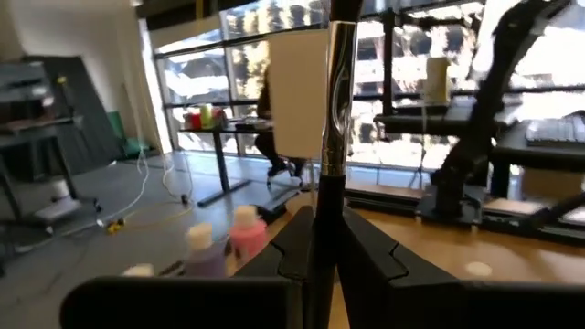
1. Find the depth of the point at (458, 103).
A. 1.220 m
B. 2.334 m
A
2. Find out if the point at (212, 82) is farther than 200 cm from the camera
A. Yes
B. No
A
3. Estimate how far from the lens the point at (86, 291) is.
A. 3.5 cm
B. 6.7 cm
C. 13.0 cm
A
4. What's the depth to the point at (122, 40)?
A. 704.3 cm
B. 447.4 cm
B
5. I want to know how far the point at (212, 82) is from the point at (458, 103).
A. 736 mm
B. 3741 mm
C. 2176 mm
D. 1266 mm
B
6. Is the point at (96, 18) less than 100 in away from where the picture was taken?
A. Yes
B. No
B
